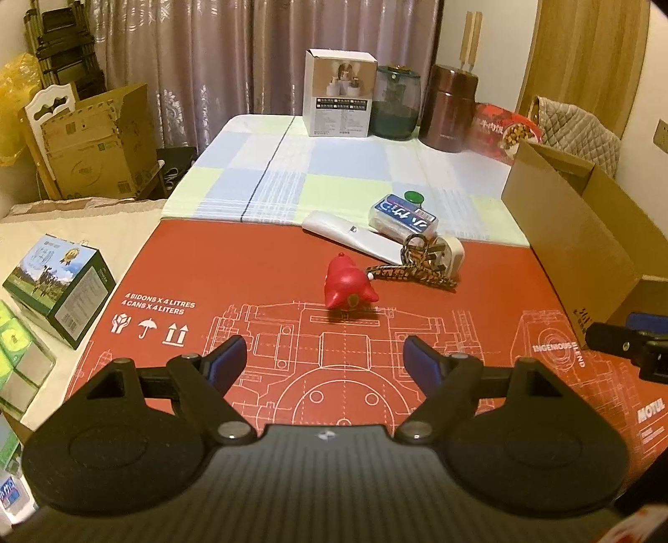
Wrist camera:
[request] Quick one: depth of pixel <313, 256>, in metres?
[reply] About 0.379 m.
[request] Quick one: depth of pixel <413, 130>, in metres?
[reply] About 0.712 m.
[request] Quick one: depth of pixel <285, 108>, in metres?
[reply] About 1.433 m.
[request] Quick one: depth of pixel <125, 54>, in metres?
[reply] About 1.144 m.
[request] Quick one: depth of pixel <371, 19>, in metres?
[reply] About 1.107 m.
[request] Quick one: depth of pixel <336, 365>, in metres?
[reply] About 0.275 m.
